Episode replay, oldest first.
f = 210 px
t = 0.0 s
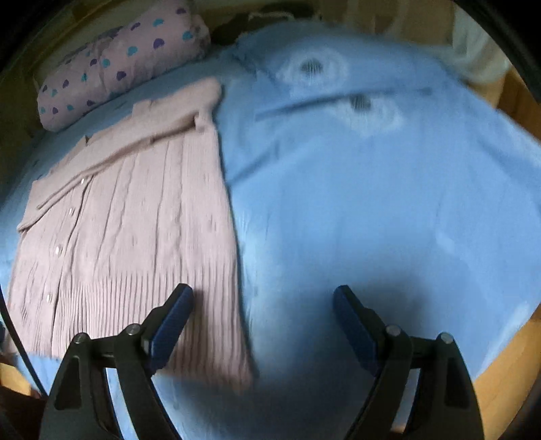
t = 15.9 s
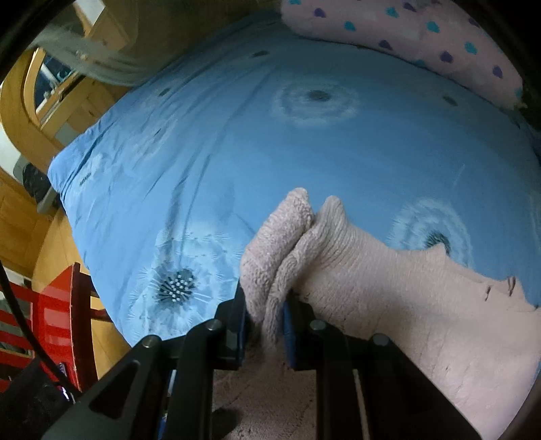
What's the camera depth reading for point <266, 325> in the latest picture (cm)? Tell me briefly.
Roughly 9.5 cm.
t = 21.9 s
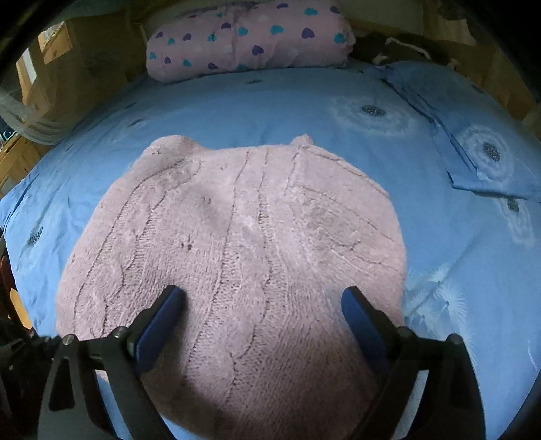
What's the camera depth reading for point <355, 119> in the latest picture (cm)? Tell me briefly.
The camera is 28.6 cm from point <355, 119> in the latest picture.
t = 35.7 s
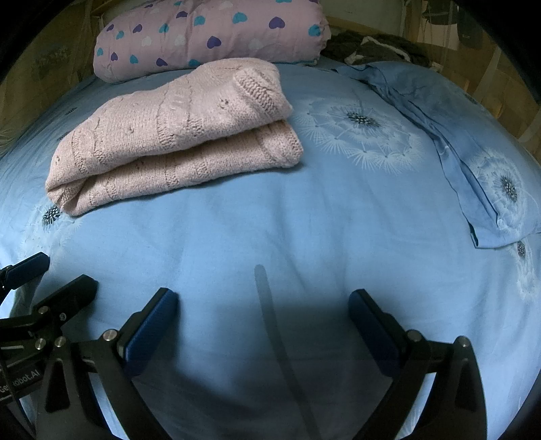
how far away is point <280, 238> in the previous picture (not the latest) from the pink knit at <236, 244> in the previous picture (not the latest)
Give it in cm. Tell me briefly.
Somewhere around 2.7 cm.
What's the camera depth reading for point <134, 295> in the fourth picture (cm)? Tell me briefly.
That's 10.8 cm.
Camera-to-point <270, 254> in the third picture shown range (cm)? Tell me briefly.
I'd say 12.0 cm.
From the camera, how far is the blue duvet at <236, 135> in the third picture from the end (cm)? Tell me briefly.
32.5 cm or so.
